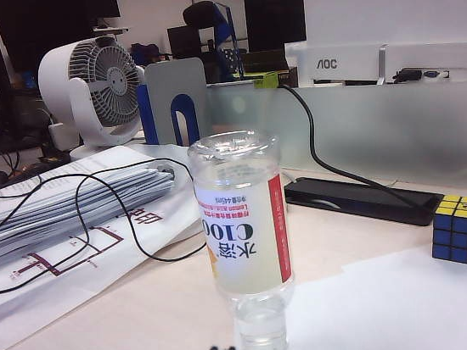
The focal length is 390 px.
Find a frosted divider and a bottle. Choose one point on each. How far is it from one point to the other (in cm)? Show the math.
Frosted divider: at (455, 135), depth ≈ 60.2 cm
Bottle: at (234, 165), depth ≈ 24.9 cm
Gap across the image ≈ 33.1 cm
Depth gap = 60.2 − 24.9 = 35.3 cm
Straight-line distance = √(gap across the image² + depth gap²) = √(33.1² + 35.3²) = 48.4 cm
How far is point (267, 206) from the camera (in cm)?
26.4
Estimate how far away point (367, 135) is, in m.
0.683
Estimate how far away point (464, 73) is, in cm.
67.5
